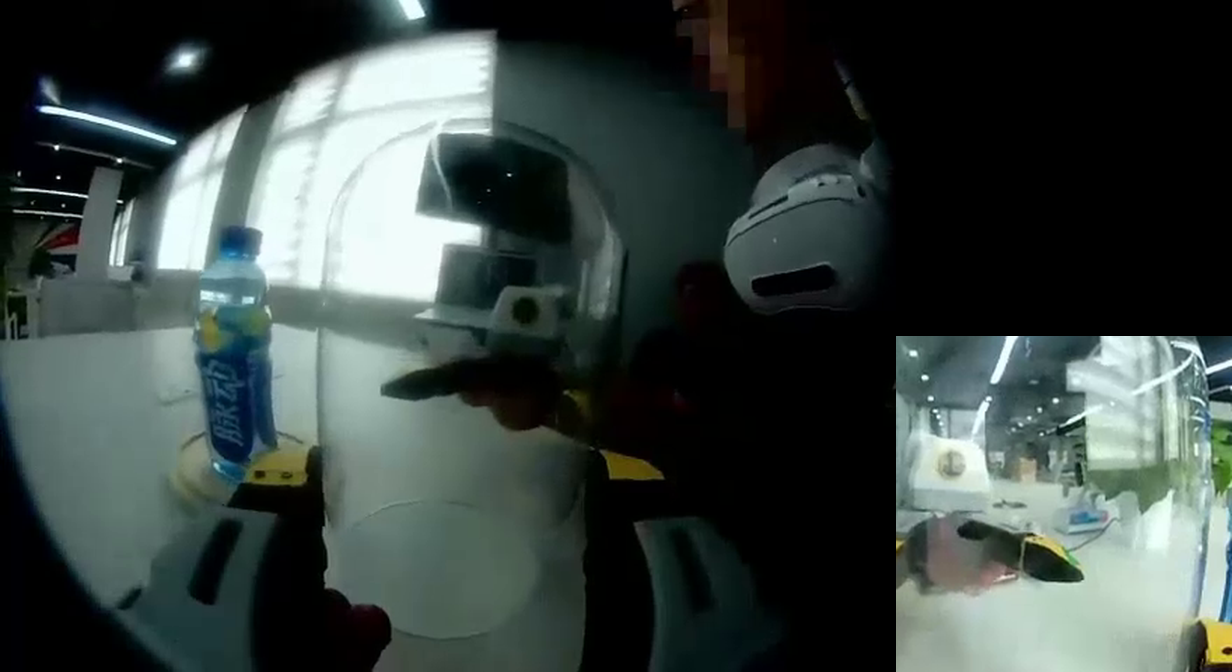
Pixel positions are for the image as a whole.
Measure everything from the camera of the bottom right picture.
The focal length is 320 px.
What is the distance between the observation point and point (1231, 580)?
214mm

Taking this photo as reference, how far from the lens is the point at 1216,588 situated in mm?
443

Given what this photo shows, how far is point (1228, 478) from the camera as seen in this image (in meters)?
0.586

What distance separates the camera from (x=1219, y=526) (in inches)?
35.53

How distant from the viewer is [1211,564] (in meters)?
0.561

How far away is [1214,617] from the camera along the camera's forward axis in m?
0.350

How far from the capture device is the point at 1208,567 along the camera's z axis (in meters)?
0.547
